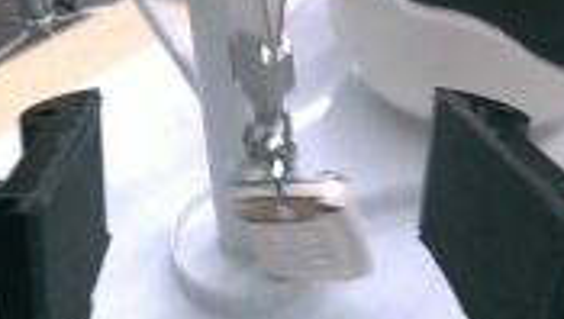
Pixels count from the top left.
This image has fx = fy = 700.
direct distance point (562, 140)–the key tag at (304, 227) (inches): 6.0
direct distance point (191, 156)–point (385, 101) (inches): 3.6
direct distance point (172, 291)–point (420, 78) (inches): 5.0
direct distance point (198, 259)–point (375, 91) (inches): 4.0
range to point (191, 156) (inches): 12.6
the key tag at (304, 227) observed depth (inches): 8.7
